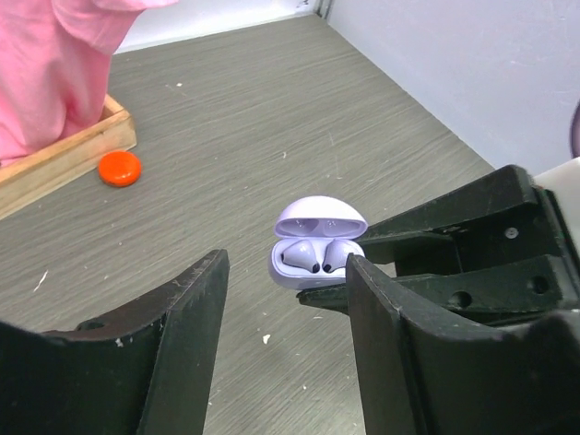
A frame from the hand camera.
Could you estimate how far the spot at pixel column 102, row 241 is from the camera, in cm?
40.7 cm or so.
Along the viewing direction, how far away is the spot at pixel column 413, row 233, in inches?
It's roughly 7.5 in from the lens.
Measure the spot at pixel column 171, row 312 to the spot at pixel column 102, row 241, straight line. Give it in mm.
Estimated: 373 mm.
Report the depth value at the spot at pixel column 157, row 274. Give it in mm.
It's 400 mm away.
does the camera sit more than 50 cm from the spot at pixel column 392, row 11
yep
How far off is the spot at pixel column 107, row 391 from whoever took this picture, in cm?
The spot at pixel column 107, row 391 sits about 5.7 cm away.
